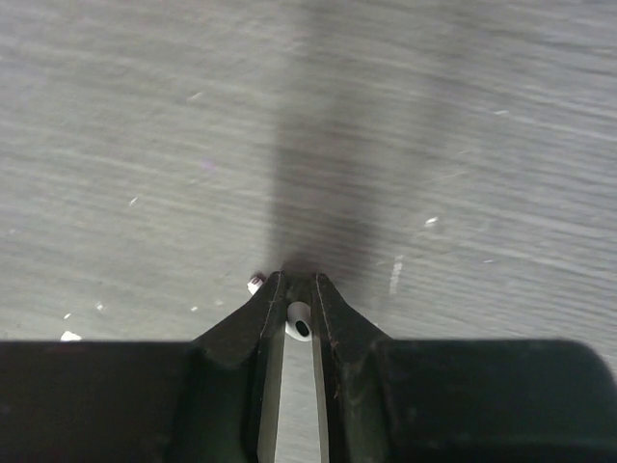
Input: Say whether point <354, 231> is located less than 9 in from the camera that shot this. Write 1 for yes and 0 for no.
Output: 1
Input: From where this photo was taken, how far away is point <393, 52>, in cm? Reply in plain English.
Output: The distance between the lens and point <393, 52> is 11.7 cm.
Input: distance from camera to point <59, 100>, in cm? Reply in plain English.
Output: Point <59, 100> sits 13.6 cm from the camera.
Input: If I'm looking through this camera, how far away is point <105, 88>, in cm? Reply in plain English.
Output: Point <105, 88> has a depth from the camera of 13.2 cm.
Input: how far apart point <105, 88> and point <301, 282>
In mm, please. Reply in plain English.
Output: A straight line from point <105, 88> to point <301, 282> would be 100 mm long.
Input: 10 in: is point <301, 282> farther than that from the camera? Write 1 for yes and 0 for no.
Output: 0
